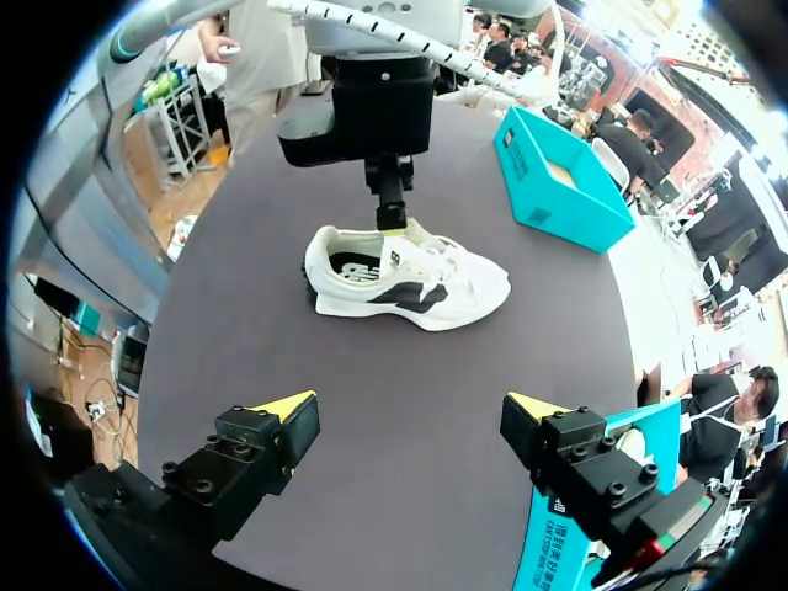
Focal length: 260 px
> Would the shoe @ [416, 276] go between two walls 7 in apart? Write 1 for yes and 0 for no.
1
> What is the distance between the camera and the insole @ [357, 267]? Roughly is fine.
approximately 13 in
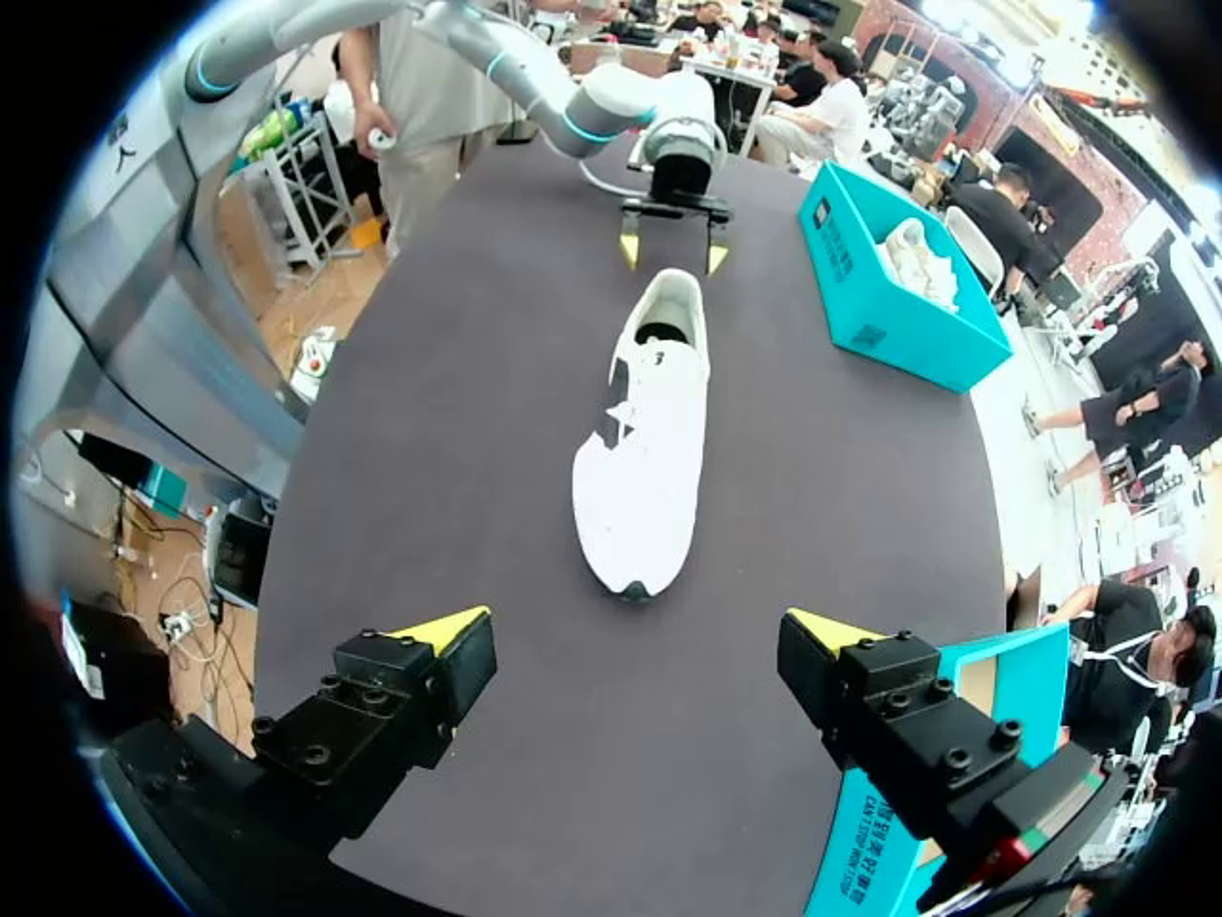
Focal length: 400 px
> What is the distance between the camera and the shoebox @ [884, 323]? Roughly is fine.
approximately 17 in
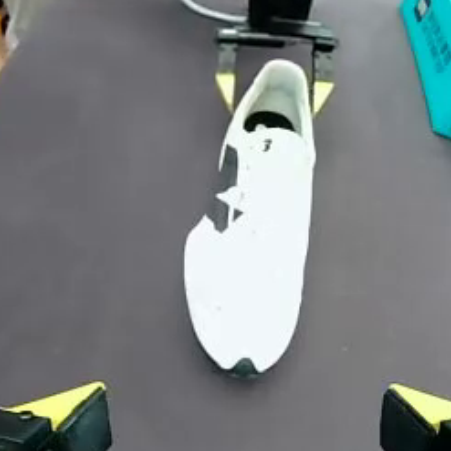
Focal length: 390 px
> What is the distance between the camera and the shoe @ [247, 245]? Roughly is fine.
approximately 12 in
